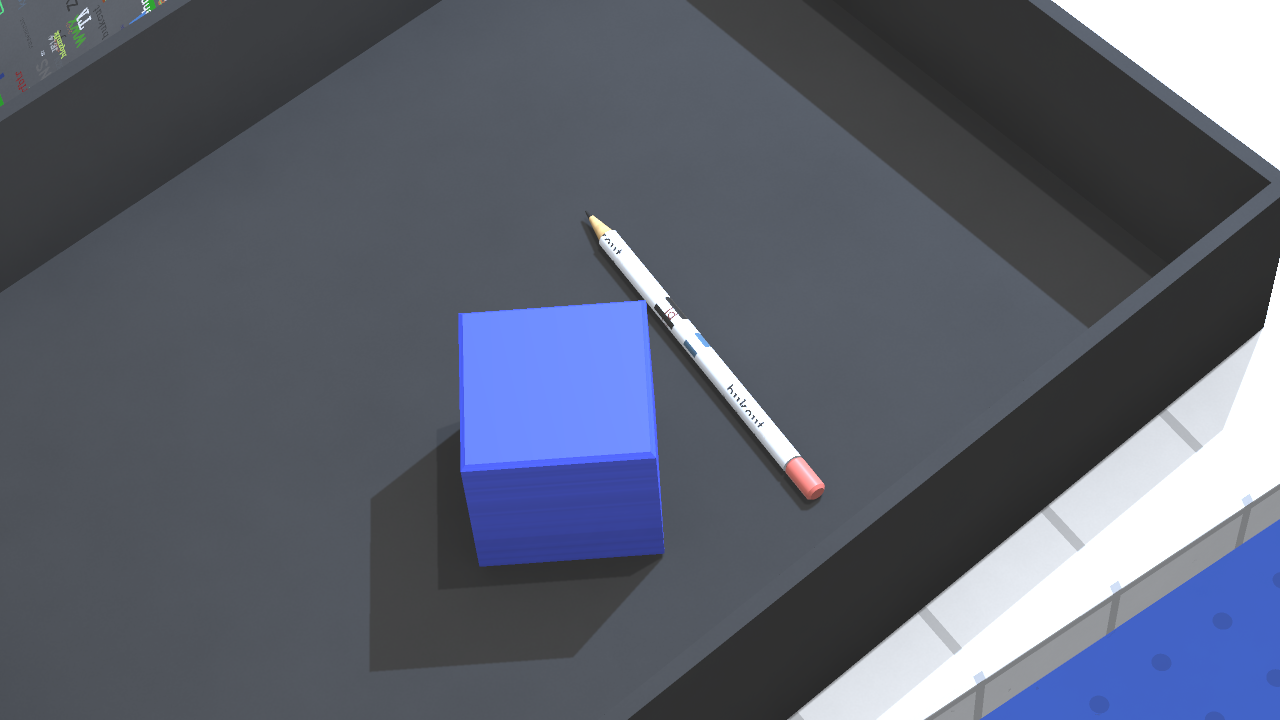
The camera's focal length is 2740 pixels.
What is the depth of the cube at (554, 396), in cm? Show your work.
Actual size: about 7.9 cm
Edges: (548, 307), (566, 560)
Apparent size = sqrt((566 - 548)^2 + (560 - 307)^2) = 254 px
Depth = focal length * actual size / apparent size = 2740 * 7.9 / 254 = 85.2 cm
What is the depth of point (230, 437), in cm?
88.1
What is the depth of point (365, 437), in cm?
87.8
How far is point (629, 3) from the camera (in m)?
0.979
